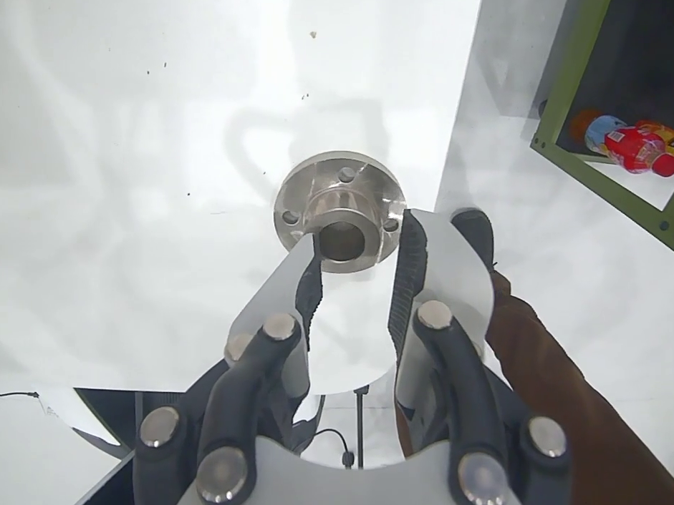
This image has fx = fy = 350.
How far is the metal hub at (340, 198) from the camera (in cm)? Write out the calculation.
Actual span ~ 4.7 cm
Opposite edges: (326, 271), (350, 152)
Apparent span = sqrt((350 - 326)**2 + (271 - 152)**2) = 121 px
Distance = focal length * actual span / apparent span = 350 * 4.7 / 121 = 13.6 cm
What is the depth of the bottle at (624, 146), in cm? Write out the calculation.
Actual span ~ 6.0 cm
Opposite edges: (618, 163), (632, 126)
Apparent span = sqrt((632 - 618)**2 + (163 - 126)**2) = 40 px
Distance = focal length * actual span / apparent span = 350 * 6.0 / 40 = 52.5 cm
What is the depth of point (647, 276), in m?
0.938
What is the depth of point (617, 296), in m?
0.969
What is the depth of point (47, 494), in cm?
142.1
